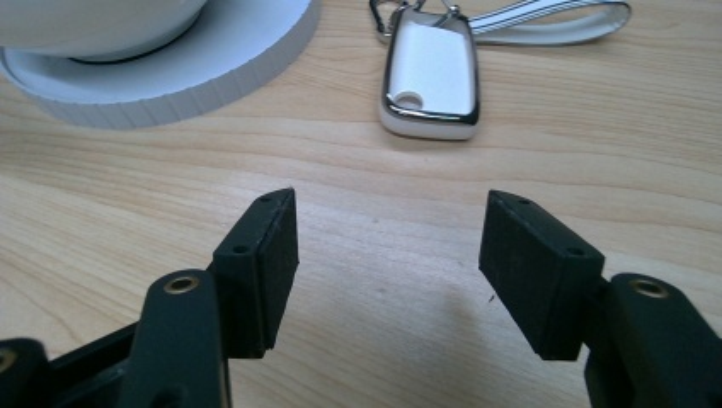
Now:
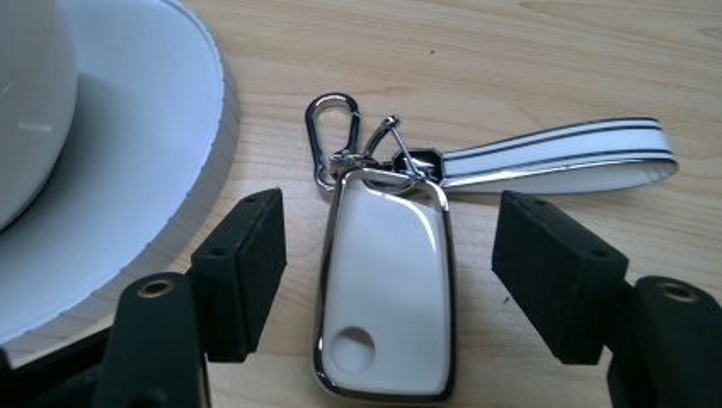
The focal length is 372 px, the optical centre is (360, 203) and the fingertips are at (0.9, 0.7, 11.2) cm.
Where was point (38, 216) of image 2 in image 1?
[187, 41]
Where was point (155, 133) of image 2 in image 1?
out of view
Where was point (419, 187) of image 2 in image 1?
[452, 23]
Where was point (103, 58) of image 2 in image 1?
out of view
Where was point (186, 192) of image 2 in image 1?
[290, 24]
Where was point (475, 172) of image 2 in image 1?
[489, 24]
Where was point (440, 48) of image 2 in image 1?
out of view
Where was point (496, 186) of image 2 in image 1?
[504, 34]
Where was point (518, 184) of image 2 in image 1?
[518, 34]
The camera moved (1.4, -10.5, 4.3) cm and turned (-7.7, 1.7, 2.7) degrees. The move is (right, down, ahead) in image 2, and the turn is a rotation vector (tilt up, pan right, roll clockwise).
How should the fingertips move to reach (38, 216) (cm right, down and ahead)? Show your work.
In image 1: (187, 41)
Lens distortion: small
With the camera's turn undone = (187, 41) rotated by (7.7, -1.7, -2.7) degrees = (151, -16)
Disparity in y = -16 - 216 = -232 px
Pixels from centre = -16 - 203 = -219 px
Depth = (focal length * move down - pixels from centre * move ahead) / disparity = (372 * (-10.5) - (-219) * 4.3) / (-232) = (-3906 - (-941.7)) / (-232) = -2964.3 / (-232) = 12.8 cm
Right of the camera = (x - centre x) * depth / focal length = (38 - 360) * 12.8 / 372 = -11.1 cm
Down from the camera = (y - centre y) * depth / focal length = (216 - 203) * 12.8 / 372 = 0.4 cm
Offset = (right, down, depth) - fingertips = (-11.1, 0.4, 12.8) - (0.9, 0.7, 11.2) = (-12.0, -0.3, 1.6) cm
Between the fingers? no
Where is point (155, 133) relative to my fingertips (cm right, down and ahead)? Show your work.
In image 1: out of view, so can't triangulate
Estimated depth ≈ 13.6 cm
Right of the camera = (x - centre x) * depth / focal length = (155 - 360) * 13.6 / 372 = -7.5 cm
Down from the camera = (y - centre y) * depth / focal length = (133 - 203) * 13.6 / 372 = -2.6 cm
Offset = (right, down, depth) - fingertips = (-7.5, -2.6, 13.6) - (0.9, 0.7, 11.2) = (-8.4, -3.3, 2.4) cm
Between the fingers? no
